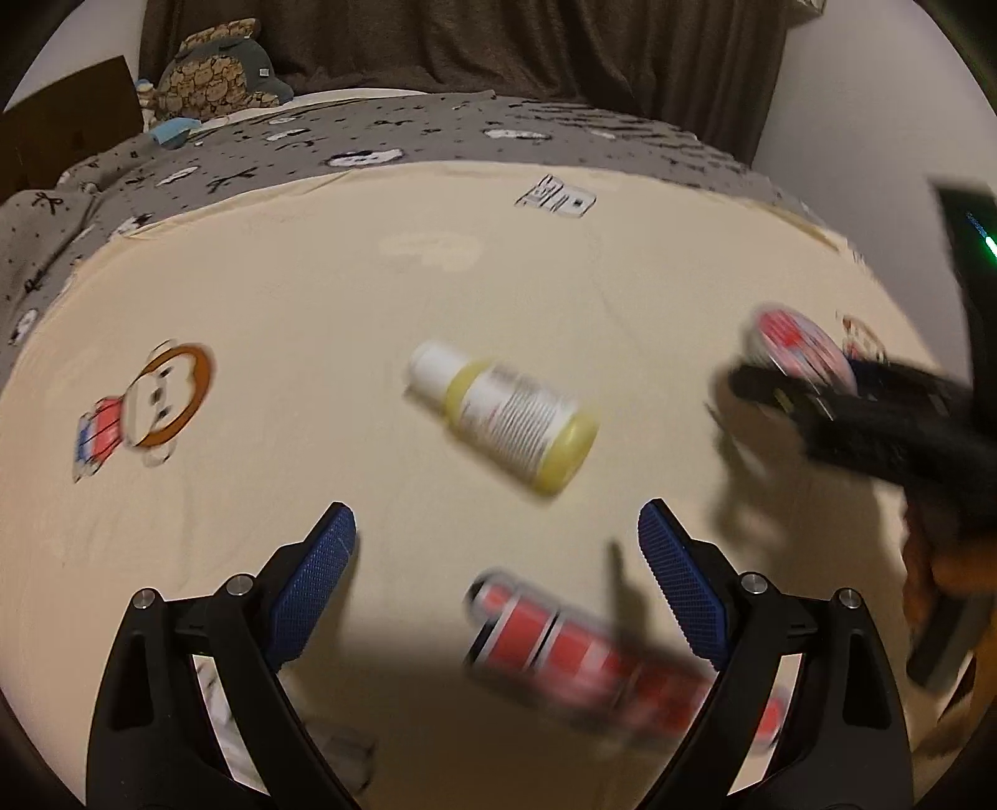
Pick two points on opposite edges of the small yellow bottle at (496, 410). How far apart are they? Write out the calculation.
Actual size: about 3.3 cm
Edge pixels: (473, 443), (521, 375)
Size in the image = sqrt((521 - 473)^2 + (443 - 375)^2) = 83 px
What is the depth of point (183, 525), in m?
0.114
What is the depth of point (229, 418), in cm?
15.0
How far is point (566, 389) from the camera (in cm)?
17.4
